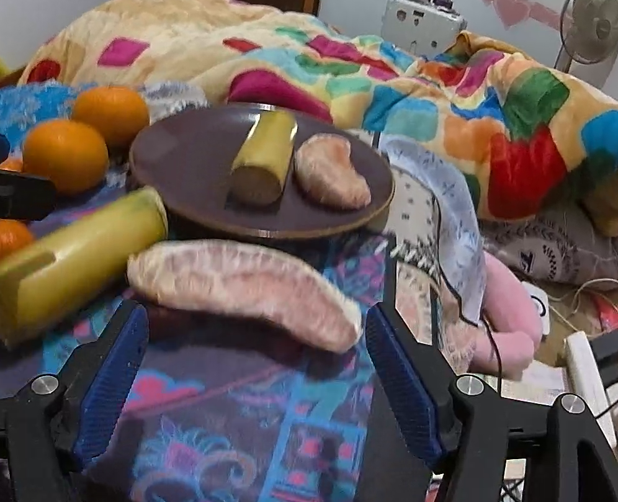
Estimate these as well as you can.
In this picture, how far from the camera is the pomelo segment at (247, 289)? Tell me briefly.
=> 0.168 m.
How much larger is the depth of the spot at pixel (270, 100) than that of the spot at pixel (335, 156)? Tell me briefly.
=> by 0.200 m
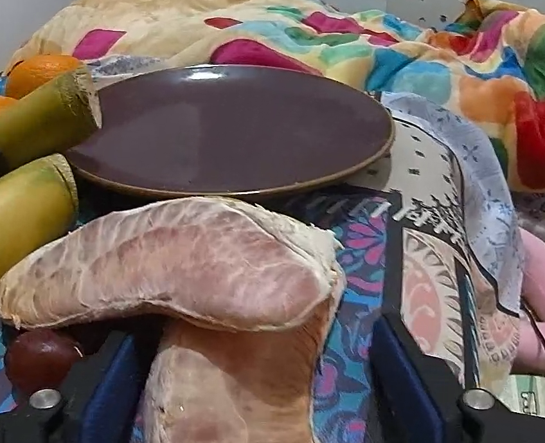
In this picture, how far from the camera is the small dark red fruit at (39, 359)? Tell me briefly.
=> 0.092 m.
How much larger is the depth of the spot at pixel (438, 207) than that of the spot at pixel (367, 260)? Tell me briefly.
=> by 0.034 m
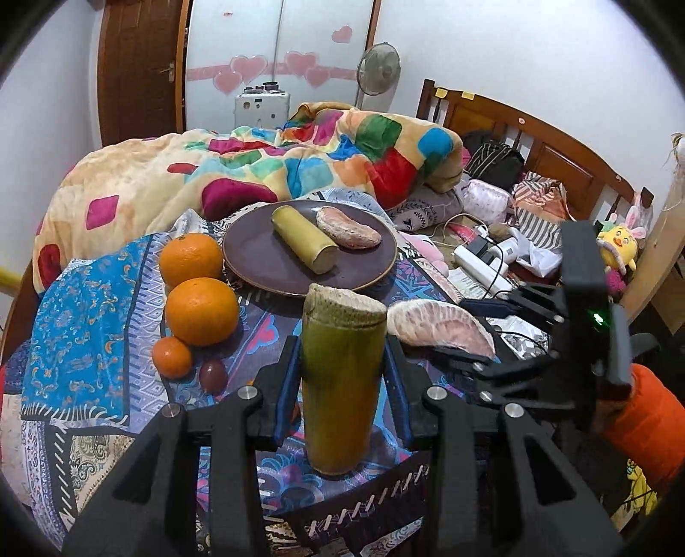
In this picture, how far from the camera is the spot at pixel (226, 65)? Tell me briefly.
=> 1.305 m.
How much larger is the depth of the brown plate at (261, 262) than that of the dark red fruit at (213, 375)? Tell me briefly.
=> by 0.104 m
